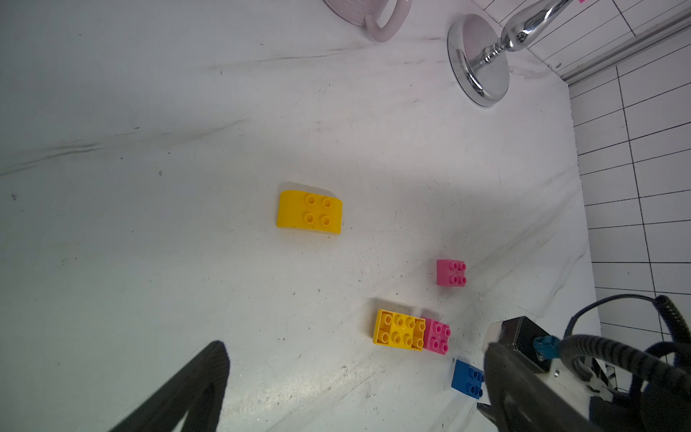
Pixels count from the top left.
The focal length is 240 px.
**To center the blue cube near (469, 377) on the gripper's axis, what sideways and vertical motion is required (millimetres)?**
140mm right; 217mm down

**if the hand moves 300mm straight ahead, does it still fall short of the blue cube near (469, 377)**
no

